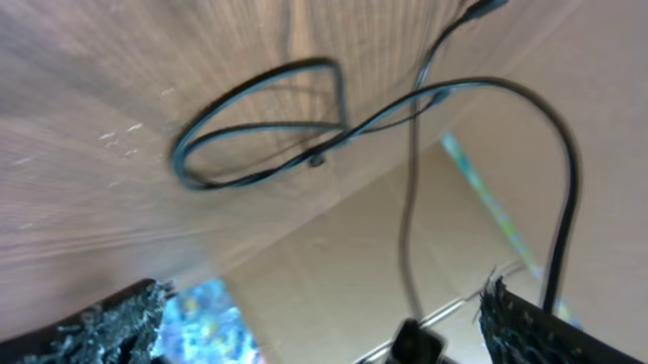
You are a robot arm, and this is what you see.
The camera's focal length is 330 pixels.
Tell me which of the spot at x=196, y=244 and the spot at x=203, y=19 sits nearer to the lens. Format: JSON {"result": "spot at x=203, y=19"}
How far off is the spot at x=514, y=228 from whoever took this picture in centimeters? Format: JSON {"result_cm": 94.1}
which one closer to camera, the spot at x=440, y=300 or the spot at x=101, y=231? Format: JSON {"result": "spot at x=101, y=231"}
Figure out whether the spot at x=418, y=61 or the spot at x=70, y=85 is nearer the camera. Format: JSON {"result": "spot at x=70, y=85"}
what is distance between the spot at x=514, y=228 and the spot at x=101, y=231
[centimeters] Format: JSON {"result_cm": 100.9}
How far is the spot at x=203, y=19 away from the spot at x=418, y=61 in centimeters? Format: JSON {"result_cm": 19.4}
